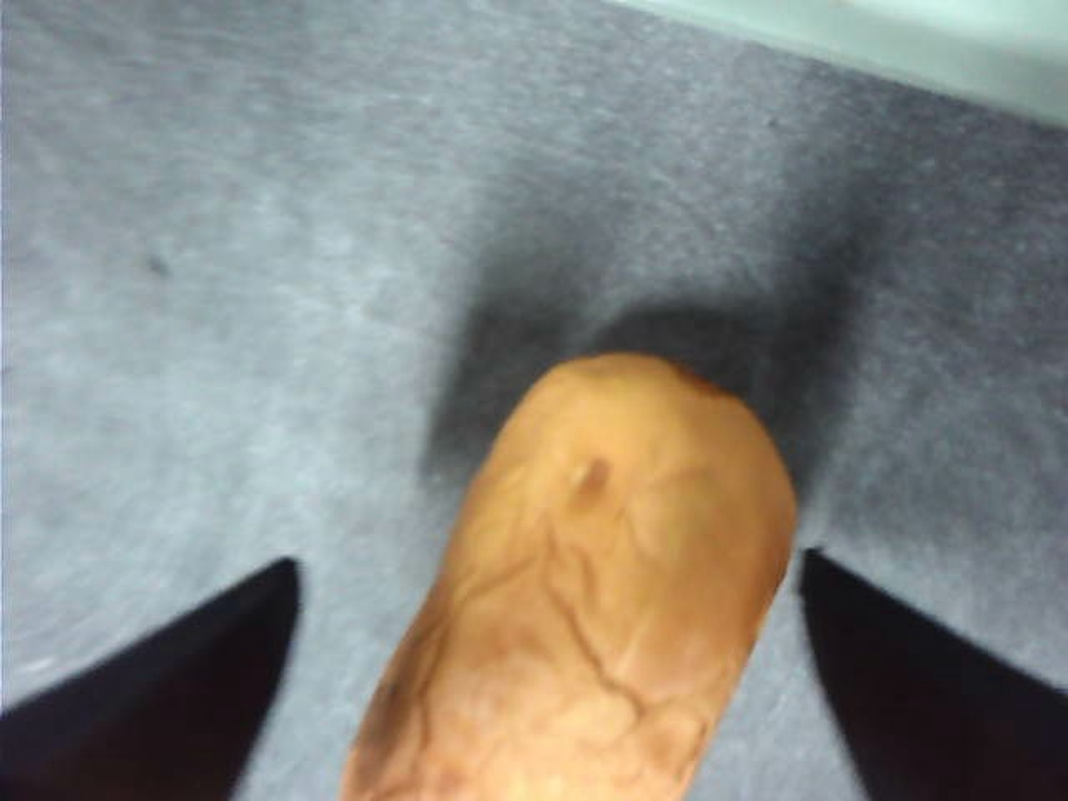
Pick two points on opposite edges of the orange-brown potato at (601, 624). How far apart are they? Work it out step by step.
Actual size ≈ 4.2 cm
Edge pixels: (446, 553), (733, 685)
Size in pixels = √((733 - 446)² + (685 - 553)²) = 316 px
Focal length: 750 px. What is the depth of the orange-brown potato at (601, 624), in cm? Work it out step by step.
Depth = focal length × actual size / size in pixels = 750 × 4.2 / 316 = 10.0 cm
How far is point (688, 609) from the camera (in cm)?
9.5
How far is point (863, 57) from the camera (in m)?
0.120
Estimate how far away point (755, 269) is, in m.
0.129
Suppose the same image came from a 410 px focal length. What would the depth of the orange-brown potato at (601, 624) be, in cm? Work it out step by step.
Depth = focal length × actual size / size in pixels = 410 × 4.2 / 316 = 5.4 cm
